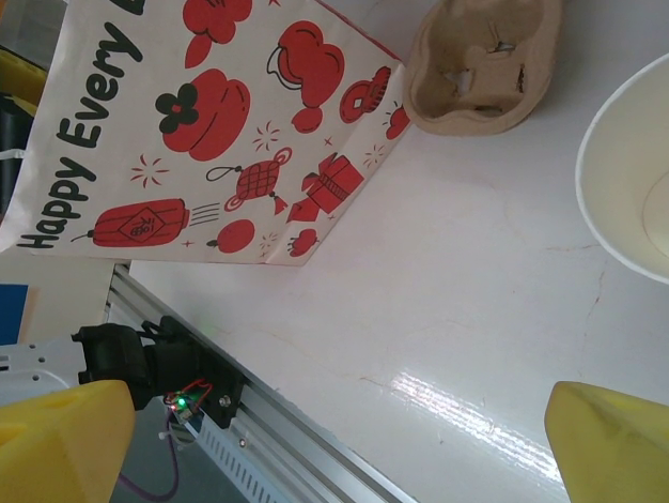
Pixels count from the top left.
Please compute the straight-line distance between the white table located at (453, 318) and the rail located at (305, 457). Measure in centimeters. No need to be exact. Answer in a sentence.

The segment joining the white table located at (453, 318) and the rail located at (305, 457) has a length of 21 cm.

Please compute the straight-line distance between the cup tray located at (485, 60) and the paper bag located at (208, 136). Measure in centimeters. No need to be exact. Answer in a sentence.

The segment joining the cup tray located at (485, 60) and the paper bag located at (208, 136) has a length of 22 cm.

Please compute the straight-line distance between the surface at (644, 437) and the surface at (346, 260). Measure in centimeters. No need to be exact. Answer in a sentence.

The segment joining the surface at (644, 437) and the surface at (346, 260) has a length of 34 cm.

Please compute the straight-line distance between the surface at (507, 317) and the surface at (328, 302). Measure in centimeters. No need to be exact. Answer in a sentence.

The segment joining the surface at (507, 317) and the surface at (328, 302) has a length of 17 cm.

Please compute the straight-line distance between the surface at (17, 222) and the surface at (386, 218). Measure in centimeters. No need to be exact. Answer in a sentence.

The segment joining the surface at (17, 222) and the surface at (386, 218) has a length of 27 cm.

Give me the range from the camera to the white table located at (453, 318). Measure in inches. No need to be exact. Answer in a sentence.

From where the picture was taken, the white table located at (453, 318) is about 13 in away.

